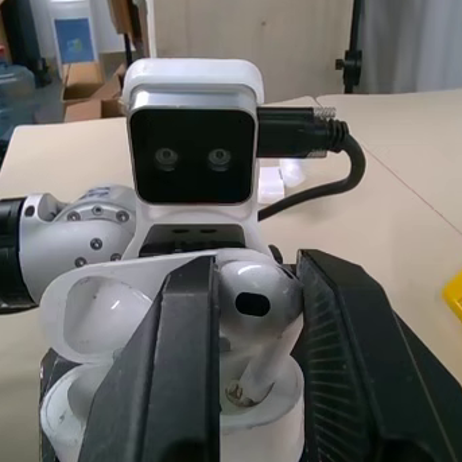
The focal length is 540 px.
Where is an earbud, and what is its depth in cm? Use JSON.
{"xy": [252, 298], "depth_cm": 9.8}
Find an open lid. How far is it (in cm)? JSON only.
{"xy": [99, 313], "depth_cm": 11.1}
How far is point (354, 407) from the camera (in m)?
0.064
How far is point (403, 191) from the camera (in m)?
0.532
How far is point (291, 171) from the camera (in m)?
0.503
